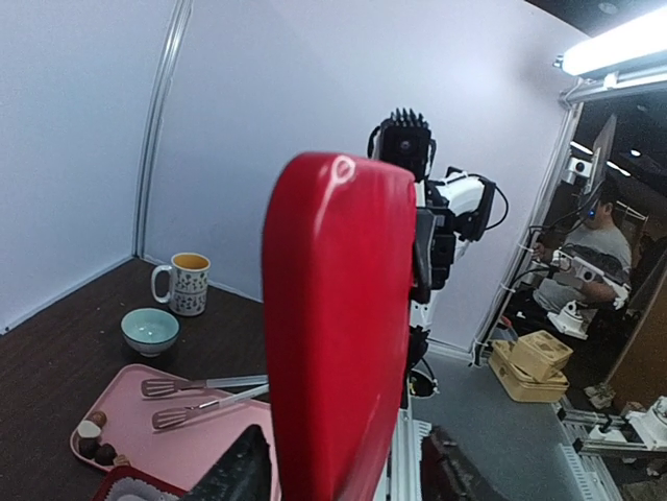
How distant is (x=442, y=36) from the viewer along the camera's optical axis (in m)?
0.686

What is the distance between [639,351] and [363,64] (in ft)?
10.343

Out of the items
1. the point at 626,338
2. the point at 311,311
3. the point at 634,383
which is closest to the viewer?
the point at 311,311

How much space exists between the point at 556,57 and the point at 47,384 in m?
1.250

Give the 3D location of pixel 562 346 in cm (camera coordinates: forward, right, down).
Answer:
(83.1, 61.3, 23.5)

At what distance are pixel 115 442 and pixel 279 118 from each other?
752mm

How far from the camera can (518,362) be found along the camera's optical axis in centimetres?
78.5

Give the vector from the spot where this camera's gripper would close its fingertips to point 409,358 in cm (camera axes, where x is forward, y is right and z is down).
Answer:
(57.5, 13.0, 13.8)

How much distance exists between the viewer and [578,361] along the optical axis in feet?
9.050

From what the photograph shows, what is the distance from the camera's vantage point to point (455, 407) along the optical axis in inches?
27.01

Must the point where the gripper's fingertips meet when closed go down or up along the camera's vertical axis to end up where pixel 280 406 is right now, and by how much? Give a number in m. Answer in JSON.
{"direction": "up", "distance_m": 0.024}

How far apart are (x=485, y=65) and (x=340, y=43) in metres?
0.347

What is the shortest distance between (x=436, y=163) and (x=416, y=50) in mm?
276

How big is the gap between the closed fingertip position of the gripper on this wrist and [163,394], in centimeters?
52.9

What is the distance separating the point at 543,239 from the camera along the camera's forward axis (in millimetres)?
783

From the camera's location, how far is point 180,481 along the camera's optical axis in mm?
371

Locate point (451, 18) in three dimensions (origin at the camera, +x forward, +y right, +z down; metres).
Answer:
(0.667, 0.258, -0.574)

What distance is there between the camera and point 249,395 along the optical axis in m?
0.542

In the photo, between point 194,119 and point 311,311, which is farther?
point 194,119

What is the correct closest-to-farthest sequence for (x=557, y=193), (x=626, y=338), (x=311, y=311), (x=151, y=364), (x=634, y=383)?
(x=311, y=311) < (x=151, y=364) < (x=557, y=193) < (x=634, y=383) < (x=626, y=338)

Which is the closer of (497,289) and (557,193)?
(557,193)

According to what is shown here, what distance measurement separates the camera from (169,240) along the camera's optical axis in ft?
3.072

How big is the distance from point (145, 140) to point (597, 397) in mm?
3363

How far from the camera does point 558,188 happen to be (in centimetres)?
74.2

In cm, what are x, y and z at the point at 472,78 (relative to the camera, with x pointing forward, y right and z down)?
(70.9, 30.4, -42.7)

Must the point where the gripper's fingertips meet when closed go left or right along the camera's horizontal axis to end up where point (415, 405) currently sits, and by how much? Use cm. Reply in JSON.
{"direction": "right", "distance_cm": 14.7}

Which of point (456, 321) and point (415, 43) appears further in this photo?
point (456, 321)
